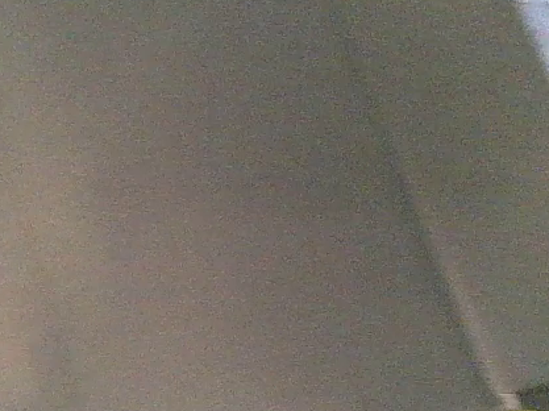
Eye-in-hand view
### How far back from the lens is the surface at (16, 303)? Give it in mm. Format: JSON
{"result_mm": 223}

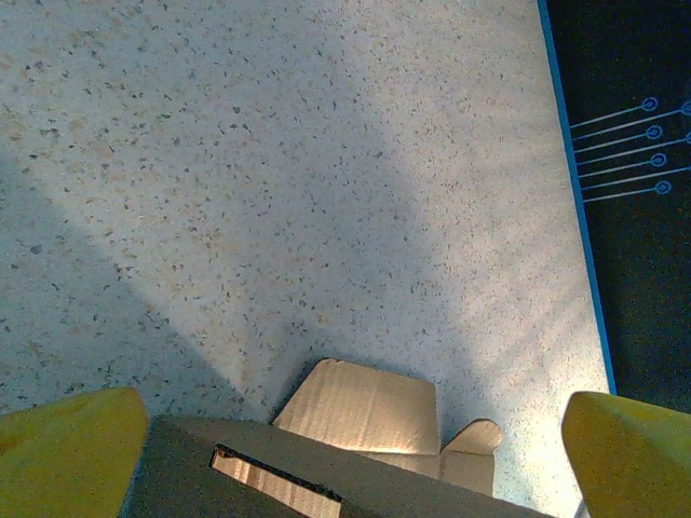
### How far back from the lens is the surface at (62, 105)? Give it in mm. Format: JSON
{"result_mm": 158}

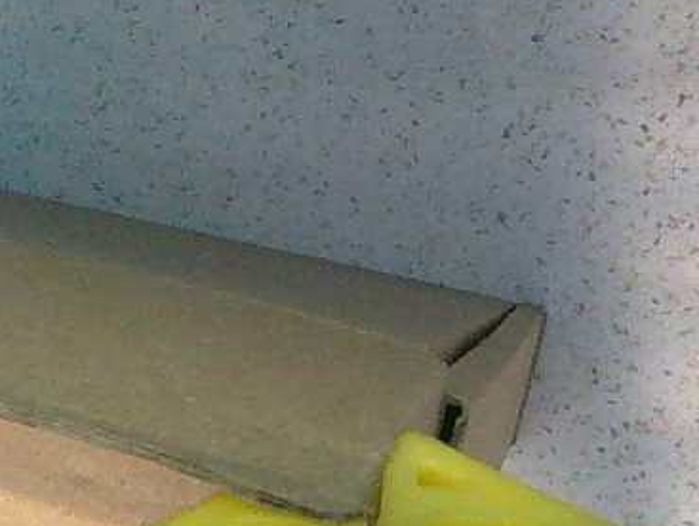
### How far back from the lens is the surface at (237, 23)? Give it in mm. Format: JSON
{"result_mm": 305}

